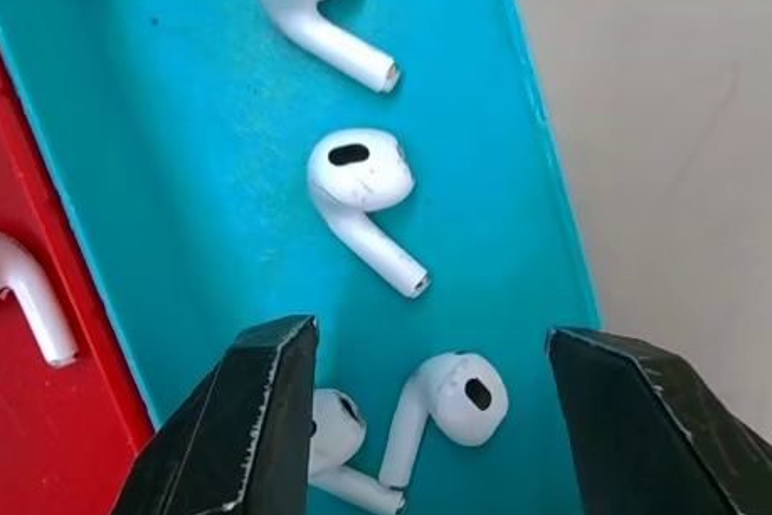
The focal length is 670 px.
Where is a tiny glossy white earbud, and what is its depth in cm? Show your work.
Position in the image: (456, 387)
Edges: (389, 438), (499, 377)
Apparent size = √((499 - 389)² + (438 - 377)²) = 126 px
Physical size ≈ 2.4 cm
Depth = focal length × physical size / apparent size = 670 × 2.4 / 126 = 12.8 cm
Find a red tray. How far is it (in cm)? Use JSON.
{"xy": [4, 453], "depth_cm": 14.1}
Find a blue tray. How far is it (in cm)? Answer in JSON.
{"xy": [180, 116], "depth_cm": 12.5}
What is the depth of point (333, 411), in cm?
12.8
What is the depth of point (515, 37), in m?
0.12
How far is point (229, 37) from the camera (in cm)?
12.2
